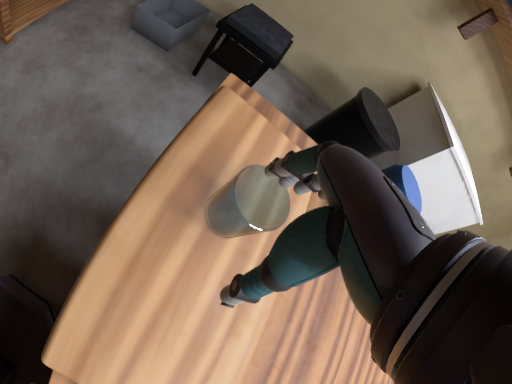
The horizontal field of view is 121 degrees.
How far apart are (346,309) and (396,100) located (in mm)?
2319

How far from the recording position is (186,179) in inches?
12.66

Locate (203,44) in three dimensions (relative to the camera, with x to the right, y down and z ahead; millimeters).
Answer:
(-428, -1204, 1688)

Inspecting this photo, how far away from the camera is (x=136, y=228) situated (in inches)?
10.44

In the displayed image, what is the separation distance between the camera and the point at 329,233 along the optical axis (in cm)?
9.4

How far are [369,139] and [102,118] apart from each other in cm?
156.5

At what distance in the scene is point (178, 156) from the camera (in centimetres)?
32.4

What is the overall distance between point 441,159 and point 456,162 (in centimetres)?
12.4

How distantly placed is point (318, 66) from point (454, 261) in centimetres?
245.1

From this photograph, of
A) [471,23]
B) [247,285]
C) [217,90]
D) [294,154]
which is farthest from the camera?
[471,23]

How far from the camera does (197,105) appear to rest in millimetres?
1486

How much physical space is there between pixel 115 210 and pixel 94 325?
0.98 metres

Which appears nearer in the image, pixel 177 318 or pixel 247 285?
pixel 247 285

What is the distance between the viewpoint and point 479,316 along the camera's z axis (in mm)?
31

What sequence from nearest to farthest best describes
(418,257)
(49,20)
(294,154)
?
(418,257)
(294,154)
(49,20)

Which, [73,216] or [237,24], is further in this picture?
[237,24]

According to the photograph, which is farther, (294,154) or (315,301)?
(315,301)

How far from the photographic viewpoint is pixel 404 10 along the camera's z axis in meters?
1.31

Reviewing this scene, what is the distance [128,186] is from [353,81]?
7.064 feet

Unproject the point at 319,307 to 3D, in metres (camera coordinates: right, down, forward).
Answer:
(0.122, 0.221, 0.417)

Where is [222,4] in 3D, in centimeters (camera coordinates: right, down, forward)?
(-32.0, -179.2, 181.0)

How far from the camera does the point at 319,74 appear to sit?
7.075 ft

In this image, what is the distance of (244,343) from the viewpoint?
0.29 m
